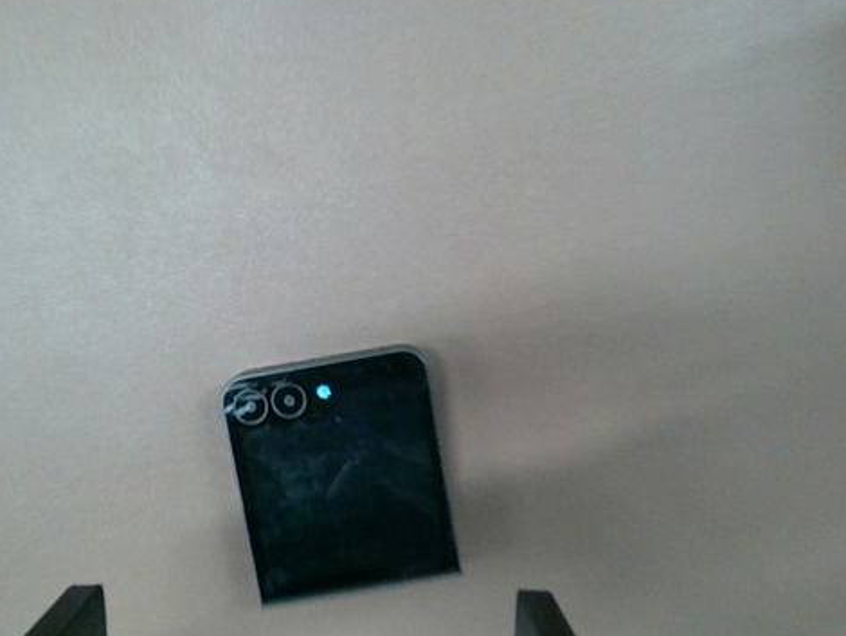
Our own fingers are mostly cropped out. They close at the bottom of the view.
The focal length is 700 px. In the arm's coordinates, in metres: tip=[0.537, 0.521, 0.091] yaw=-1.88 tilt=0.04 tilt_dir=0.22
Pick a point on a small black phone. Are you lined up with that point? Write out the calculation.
Small black phone: pixel (332, 433)
Where the gripper would land: (334, 506)
Error right in the image ≈ 0.000 m
Error up in the image ≈ 0.026 m
Image right, in the arm's axes = (cos(yaw), sin(yaw)) = (cos(-1.88), sin(-1.88)) = (-0.304, -0.953)
Image up, in the arm's axes = (-sin(yaw), cos(yaw)) = (0.953, -0.304)
Move = error right · image right + error up · image up = 0.000 · (-0.304, -0.953) + 0.026 · (0.953, -0.304) = (0.025, -0.008) m
New position = tip + move = (0.537, 0.521) + (0.025, -0.008) = (0.562, 0.513) m
Distance to move = √(0.025² + (-0.008)²) = 0.026 m
Lined up (within 0.02 m)? 0.026 ≥ 0.02, so no
